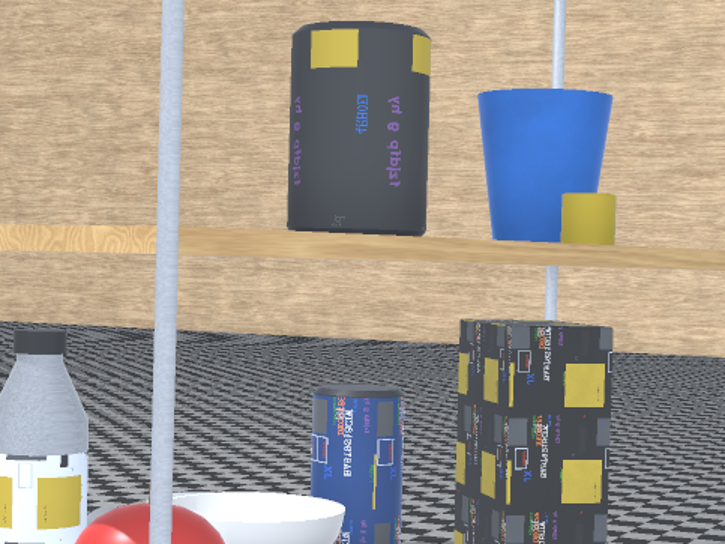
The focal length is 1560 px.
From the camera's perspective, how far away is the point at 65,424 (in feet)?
2.837

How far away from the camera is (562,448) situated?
0.890m

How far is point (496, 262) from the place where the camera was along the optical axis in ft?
2.554

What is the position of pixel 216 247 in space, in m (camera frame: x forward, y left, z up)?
(0.655, 0.061, 0.010)

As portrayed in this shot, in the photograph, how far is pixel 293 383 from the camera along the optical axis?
268.3 centimetres

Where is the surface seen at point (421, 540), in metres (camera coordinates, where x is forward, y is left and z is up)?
(1.196, -0.045, -0.206)

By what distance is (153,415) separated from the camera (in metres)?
0.634

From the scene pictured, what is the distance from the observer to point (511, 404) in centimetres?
88.2

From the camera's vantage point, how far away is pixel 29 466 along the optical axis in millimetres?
857

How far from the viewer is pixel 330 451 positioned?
3.591 feet

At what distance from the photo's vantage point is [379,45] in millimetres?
797

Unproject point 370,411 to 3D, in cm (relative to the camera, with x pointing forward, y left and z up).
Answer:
(109.0, -0.5, -9.7)
